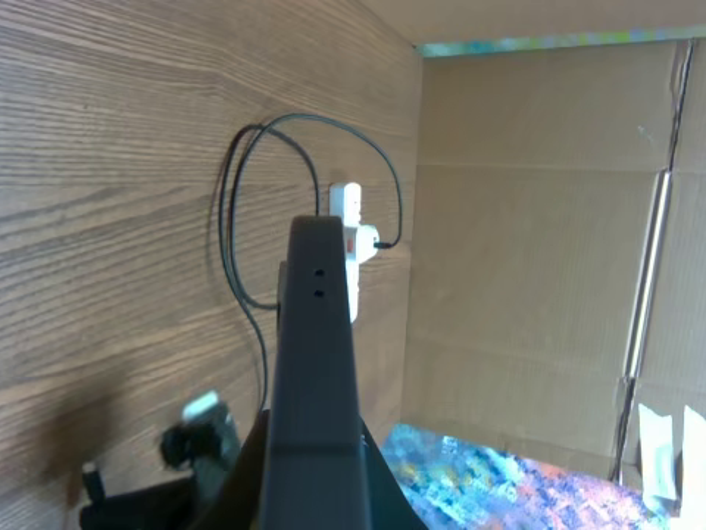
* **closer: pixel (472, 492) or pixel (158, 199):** pixel (158, 199)
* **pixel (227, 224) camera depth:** 46.6 cm
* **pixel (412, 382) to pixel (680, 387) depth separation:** 20.0 cm
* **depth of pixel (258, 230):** 51.7 cm
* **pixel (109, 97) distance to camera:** 32.9 cm
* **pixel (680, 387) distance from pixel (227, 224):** 87.2 cm
